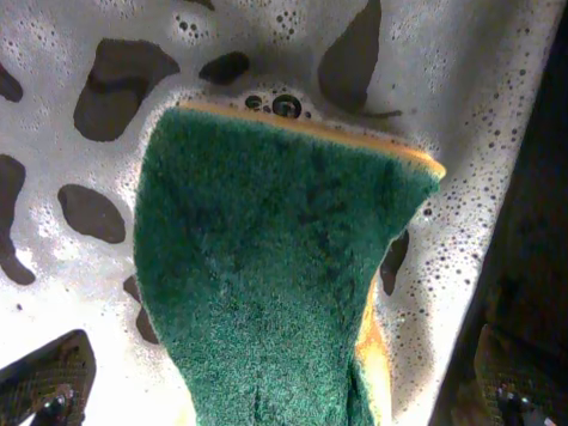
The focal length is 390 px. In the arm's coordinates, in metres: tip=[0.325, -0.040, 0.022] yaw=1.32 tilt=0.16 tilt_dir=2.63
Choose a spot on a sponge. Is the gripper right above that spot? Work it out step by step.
Sponge: pixel (264, 259)
Spot straight below the gripper: (284, 348)
Error right in the image ≈ -0.004 m
Error up in the image ≈ 0.025 m
Image right, in the arm's axes = (cos(yaw), sin(yaw)) = (cos(1.32), sin(1.32)) = (0.248, 0.969)
Image up, in the arm's axes = (-sin(yaw), cos(yaw)) = (-0.969, 0.248)
Move = error right × image right + error up × image up = -0.004 × (0.248, 0.969) + 0.025 × (-0.969, 0.248) = (-0.025, 0.002) m
Goal = tip + move = (0.325, -0.040) + (-0.025, 0.002) = (0.300, -0.038) m
Length of the move = √((-0.025)² + 0.002²) = 0.025 m
Lined up (within 0.02 m)? 0.025 ≥ 0.02, so no
